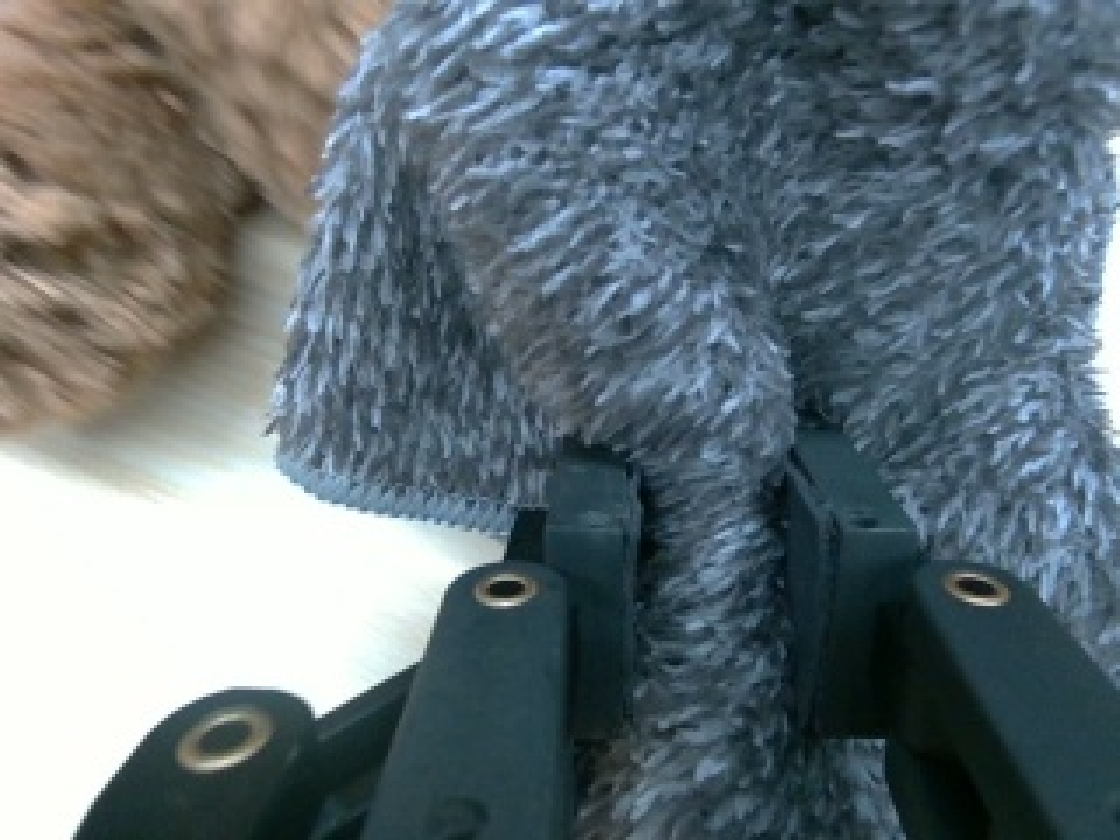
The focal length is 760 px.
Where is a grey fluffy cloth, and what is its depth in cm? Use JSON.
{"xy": [705, 218], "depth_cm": 8.4}
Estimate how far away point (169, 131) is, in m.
0.130
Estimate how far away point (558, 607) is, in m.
0.067
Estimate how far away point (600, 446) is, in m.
0.090
